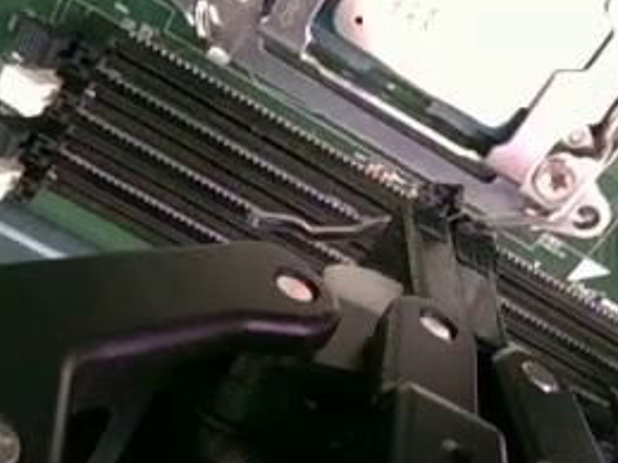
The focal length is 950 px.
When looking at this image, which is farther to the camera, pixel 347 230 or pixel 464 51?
pixel 347 230

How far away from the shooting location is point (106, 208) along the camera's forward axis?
0.200 meters

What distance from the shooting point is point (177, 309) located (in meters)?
0.098

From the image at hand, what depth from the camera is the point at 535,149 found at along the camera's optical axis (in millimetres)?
180

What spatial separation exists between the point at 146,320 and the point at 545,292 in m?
0.123

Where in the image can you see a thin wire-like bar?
[342, 227]

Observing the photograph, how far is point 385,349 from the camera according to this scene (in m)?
0.109

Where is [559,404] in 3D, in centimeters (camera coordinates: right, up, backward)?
(3.2, -2.2, -11.8)

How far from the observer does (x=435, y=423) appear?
0.309ft

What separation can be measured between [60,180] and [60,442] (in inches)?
5.04

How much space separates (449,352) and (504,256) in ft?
0.284

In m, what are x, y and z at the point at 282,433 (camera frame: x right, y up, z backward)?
(-0.003, -0.023, -0.108)

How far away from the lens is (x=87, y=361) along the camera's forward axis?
8.6cm

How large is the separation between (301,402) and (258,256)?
0.061 feet

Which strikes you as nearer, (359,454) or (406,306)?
(359,454)

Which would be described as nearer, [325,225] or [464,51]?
[464,51]

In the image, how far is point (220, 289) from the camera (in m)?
0.105

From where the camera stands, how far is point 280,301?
0.108 meters
